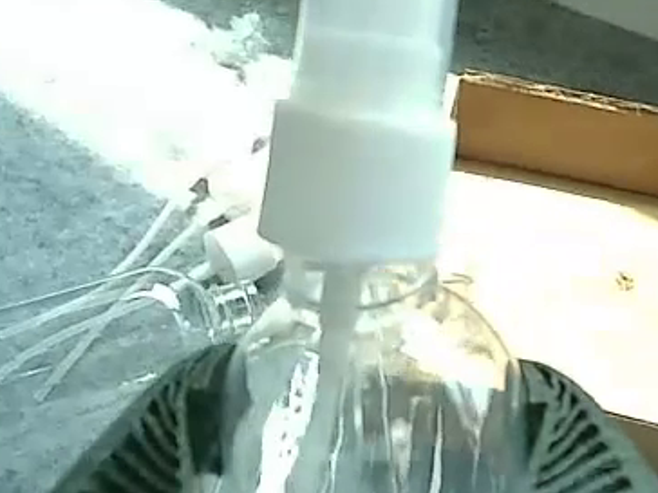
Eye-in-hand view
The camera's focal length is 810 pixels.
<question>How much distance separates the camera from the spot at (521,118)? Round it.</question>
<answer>34 cm</answer>
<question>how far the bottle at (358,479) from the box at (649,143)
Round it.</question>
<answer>27 cm</answer>
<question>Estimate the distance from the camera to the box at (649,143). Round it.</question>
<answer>33 cm</answer>
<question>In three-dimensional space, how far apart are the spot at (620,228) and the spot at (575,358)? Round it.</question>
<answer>8 cm</answer>
